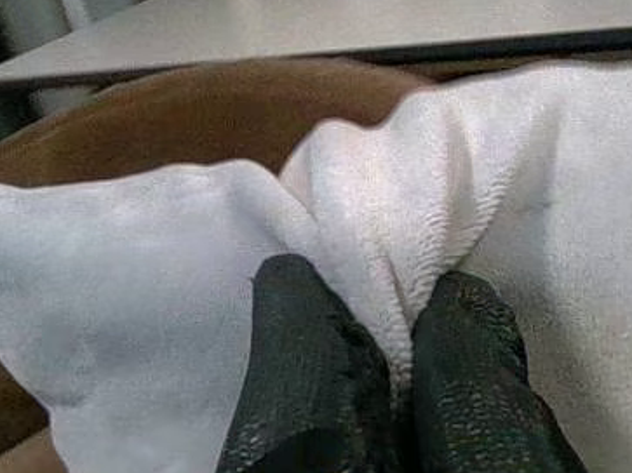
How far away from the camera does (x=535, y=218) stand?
0.332 ft

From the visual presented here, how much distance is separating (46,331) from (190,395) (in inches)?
1.22

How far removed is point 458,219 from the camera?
0.310 feet

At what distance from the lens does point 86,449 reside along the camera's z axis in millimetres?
128

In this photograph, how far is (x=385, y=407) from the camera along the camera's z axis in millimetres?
69

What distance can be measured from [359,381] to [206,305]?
52 millimetres

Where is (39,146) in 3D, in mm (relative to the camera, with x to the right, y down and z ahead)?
(-343, -111, 875)

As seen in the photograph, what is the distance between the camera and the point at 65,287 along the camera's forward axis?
0.411 feet

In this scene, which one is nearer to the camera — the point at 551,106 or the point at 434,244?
the point at 434,244

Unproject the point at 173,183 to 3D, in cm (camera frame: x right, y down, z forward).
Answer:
(-2.4, -0.9, 12.1)

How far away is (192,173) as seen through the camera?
12.0 cm

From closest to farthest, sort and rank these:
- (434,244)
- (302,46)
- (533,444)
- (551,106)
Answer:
(533,444), (434,244), (551,106), (302,46)

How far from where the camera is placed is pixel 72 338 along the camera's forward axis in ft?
0.413

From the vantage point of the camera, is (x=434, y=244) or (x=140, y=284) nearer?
(x=434, y=244)

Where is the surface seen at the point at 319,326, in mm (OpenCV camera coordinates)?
(0, 9, 74)

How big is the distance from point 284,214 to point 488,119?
0.036m

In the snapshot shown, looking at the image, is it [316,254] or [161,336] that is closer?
[316,254]

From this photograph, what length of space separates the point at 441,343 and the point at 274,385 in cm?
1.8

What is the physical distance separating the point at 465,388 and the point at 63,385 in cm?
8.8

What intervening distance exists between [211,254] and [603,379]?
2.43 inches

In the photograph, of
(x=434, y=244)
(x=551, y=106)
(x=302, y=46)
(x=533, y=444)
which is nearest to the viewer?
(x=533, y=444)

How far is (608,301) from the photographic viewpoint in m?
0.097

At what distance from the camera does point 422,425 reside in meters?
0.066
